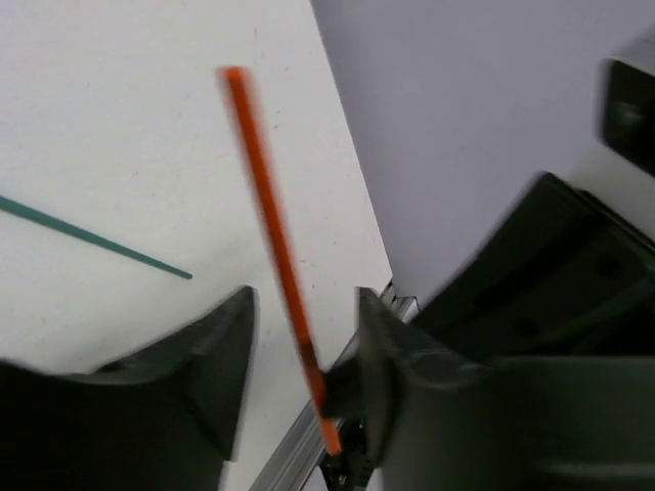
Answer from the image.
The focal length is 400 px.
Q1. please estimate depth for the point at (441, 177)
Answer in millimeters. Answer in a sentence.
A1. The estimated depth of the point at (441, 177) from the camera is 656 mm.

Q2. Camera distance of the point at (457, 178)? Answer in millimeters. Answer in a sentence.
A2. The z-distance from the camera to the point at (457, 178) is 645 mm.

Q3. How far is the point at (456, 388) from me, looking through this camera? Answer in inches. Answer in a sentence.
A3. The depth of the point at (456, 388) is 1.7 in.

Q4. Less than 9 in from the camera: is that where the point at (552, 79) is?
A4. no

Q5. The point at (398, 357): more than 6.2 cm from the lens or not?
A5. yes

